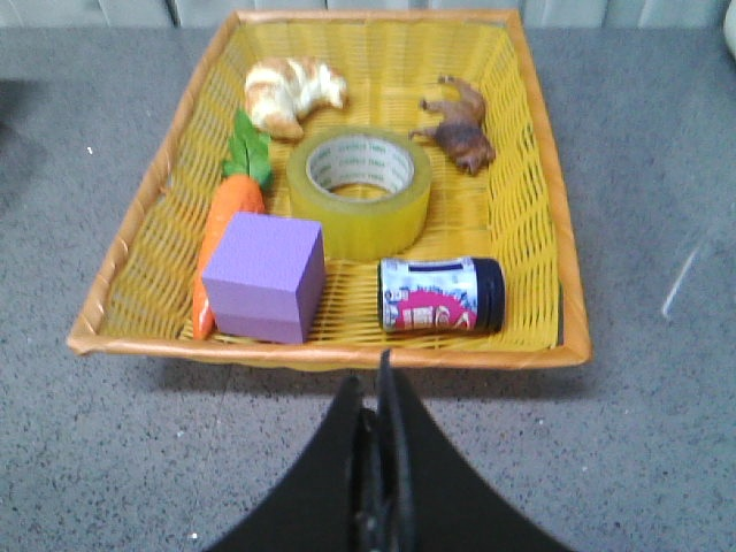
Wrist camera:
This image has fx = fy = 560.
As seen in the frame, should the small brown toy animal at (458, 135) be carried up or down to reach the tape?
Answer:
Down
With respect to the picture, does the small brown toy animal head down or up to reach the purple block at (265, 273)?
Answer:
Down
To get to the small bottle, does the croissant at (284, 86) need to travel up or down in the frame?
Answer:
Down
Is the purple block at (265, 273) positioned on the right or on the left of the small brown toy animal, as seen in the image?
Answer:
Left
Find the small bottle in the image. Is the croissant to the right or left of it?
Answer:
Left
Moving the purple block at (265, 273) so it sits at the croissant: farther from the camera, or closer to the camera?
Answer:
Farther
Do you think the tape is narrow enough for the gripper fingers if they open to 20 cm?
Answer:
Yes
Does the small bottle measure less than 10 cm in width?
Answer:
Yes
